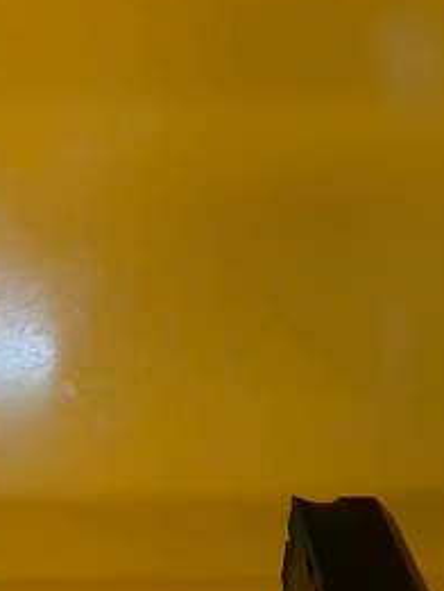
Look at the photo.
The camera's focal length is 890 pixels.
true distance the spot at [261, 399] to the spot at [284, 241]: 6 cm
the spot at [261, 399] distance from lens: 30 cm
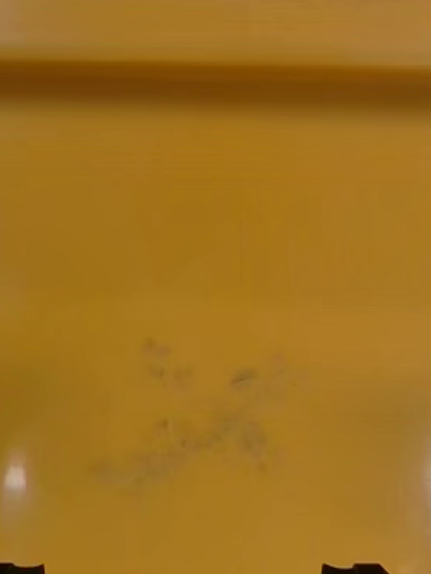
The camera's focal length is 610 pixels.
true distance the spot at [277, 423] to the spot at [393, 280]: 7 cm
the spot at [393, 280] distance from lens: 22 cm
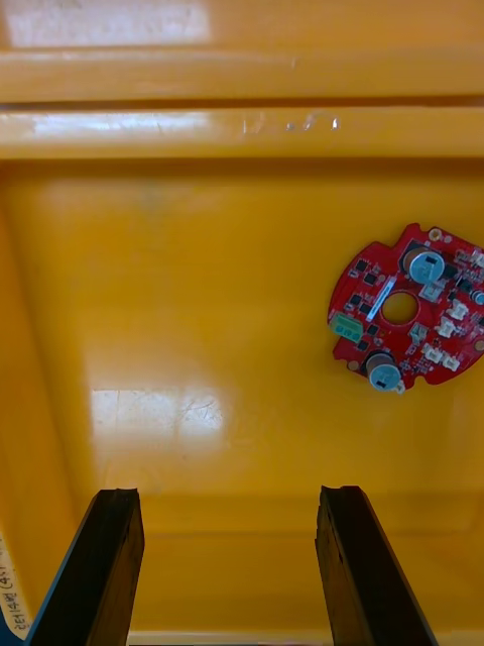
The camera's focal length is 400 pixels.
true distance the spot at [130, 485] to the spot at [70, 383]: 9 cm
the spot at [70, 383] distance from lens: 25 cm
